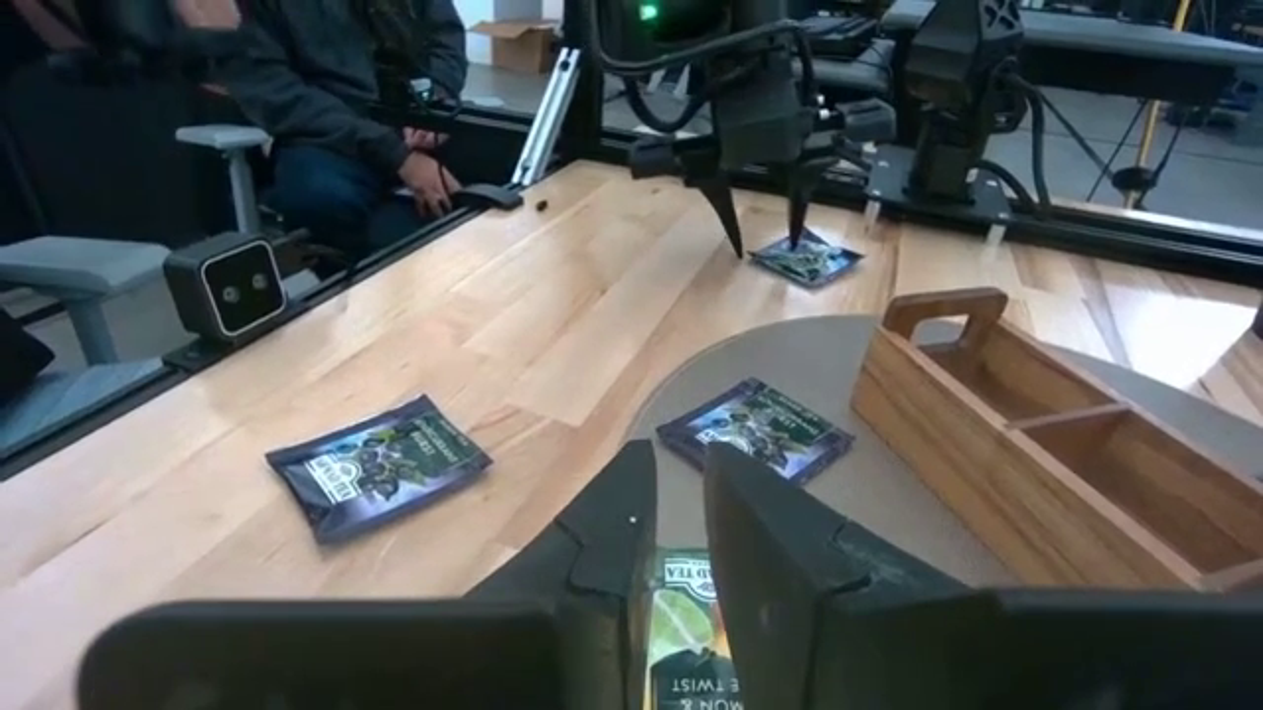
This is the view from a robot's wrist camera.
the dark tea packet at column 370, row 472 width	73 millimetres
the dark tea packet at column 370, row 472 vs the wooden tray at column 1094, row 499 closest	the wooden tray
